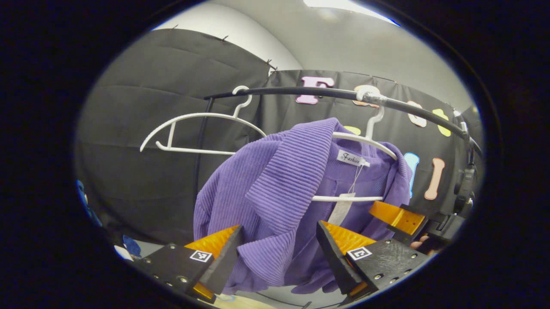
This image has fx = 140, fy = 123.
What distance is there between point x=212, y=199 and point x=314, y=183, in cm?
11.5 centimeters
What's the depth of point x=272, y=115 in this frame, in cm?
100.4 centimeters
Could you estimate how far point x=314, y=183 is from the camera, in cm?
11.1 centimeters
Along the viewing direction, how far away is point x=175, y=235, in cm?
71.3 centimeters
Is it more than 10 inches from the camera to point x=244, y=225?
no
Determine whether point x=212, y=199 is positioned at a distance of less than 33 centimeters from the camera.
yes
